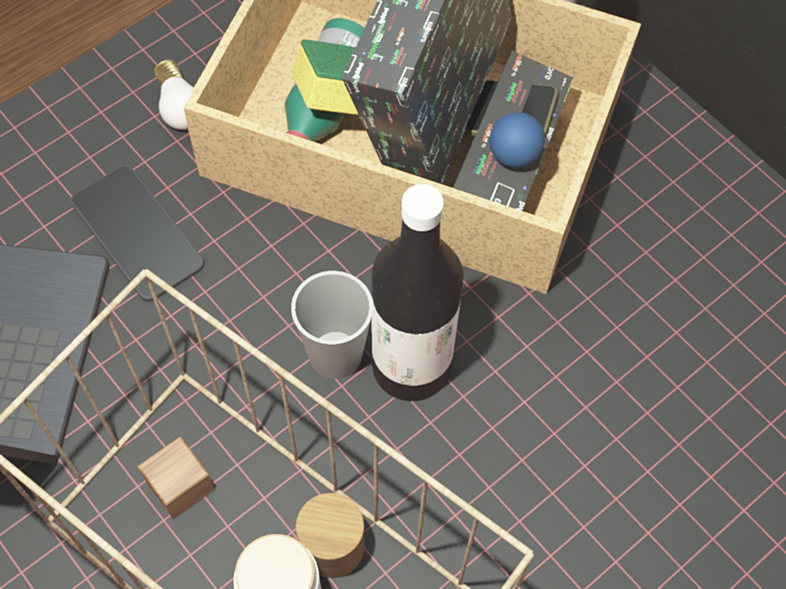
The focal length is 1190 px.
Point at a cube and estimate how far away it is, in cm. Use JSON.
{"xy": [176, 477], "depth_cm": 104.8}
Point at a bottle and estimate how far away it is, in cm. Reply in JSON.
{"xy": [415, 302], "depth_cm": 95.7}
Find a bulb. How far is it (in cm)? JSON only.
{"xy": [173, 93], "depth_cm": 123.3}
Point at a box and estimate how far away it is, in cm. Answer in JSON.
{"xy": [423, 77], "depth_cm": 102.8}
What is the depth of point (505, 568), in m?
1.06
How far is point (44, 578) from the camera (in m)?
1.05
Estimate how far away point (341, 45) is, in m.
1.22
